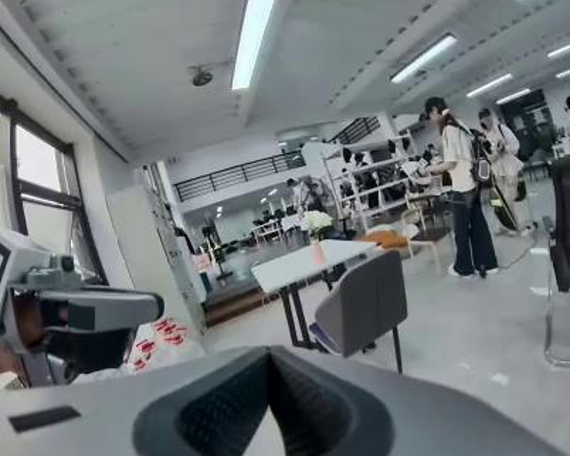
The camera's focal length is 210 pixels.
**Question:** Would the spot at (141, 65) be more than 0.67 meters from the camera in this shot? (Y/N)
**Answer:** Y.

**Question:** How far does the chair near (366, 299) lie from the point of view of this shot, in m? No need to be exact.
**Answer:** From the viewpoint of this photo, the chair near (366, 299) is 0.8 meters away.

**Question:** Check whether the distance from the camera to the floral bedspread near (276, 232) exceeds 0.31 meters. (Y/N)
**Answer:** I don't see any floral bedspread in this image.

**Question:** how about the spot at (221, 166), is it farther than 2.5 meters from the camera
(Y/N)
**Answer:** Y.

